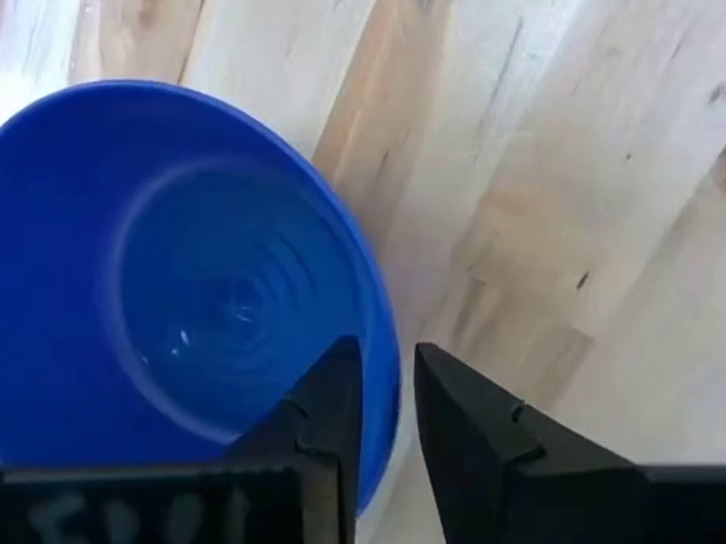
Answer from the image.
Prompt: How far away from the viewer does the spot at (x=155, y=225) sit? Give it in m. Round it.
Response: 0.14

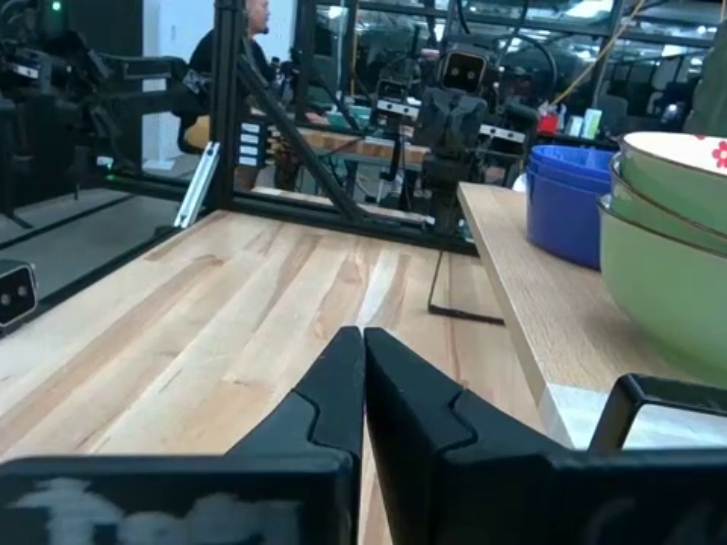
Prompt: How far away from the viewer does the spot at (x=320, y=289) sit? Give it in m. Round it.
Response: 0.57

